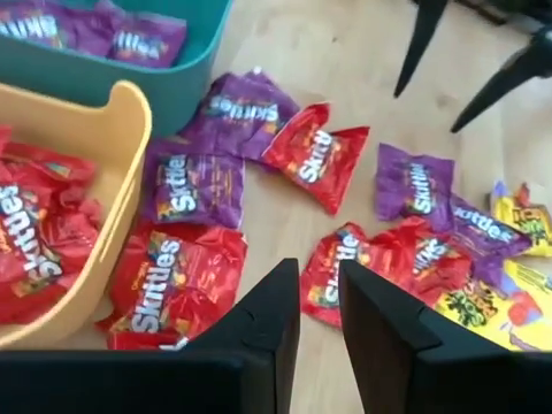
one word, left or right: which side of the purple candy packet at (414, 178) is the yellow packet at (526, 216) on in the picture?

right

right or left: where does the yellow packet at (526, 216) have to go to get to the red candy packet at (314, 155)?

left

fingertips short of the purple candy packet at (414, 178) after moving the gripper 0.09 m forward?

Yes.

